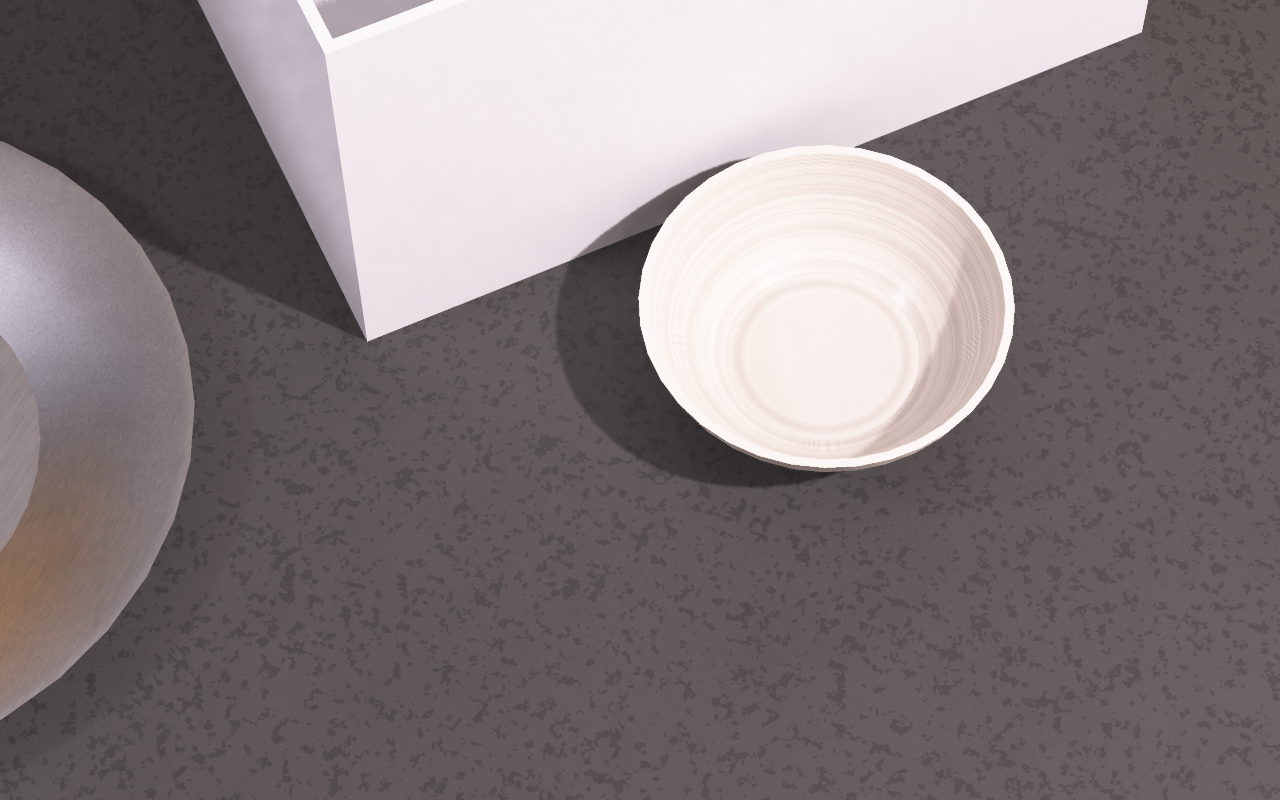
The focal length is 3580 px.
What distance separates the bowl seen at x=826, y=307 from the camera? Tell me briefly.
Looks like 121.8 cm.
Need depth of the surface at x=158, y=398 from the camera. Tell me briefly.
That's 118.7 cm.
Looking at this photo, what's the depth of the surface at x=651, y=1? Tell me briefly.
Estimated at 112.3 cm.
I want to know how far the bowl seen at x=826, y=307 is from the surface at x=708, y=11. Tell me briefly.
Just about 12.7 cm.
